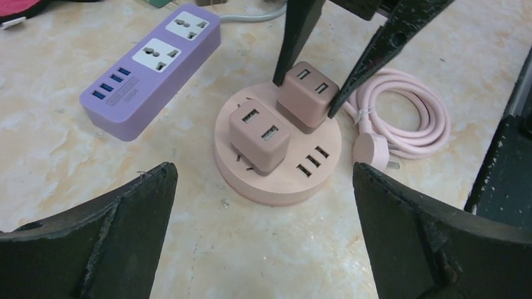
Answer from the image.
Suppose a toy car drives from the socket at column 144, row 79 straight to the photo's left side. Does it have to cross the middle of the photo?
no

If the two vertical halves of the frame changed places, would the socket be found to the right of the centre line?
yes

